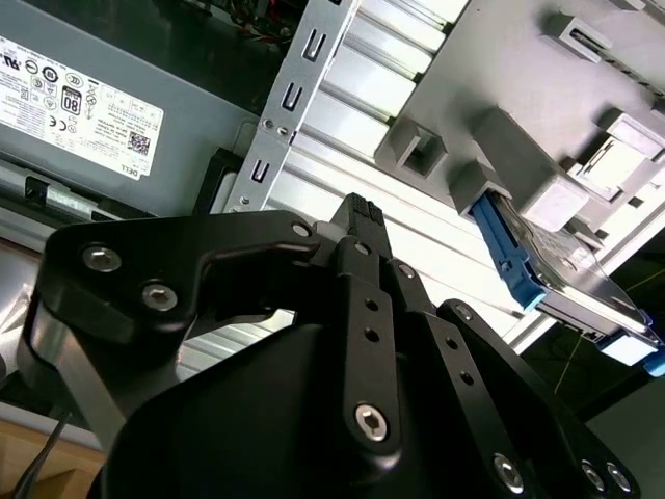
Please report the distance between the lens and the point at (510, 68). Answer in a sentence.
Seen from the camera, the point at (510, 68) lies at a depth of 31.0 cm.
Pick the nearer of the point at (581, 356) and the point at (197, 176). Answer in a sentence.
Of the point at (581, 356) and the point at (197, 176), nearest the camera position is the point at (197, 176).
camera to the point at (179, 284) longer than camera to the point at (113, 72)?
no
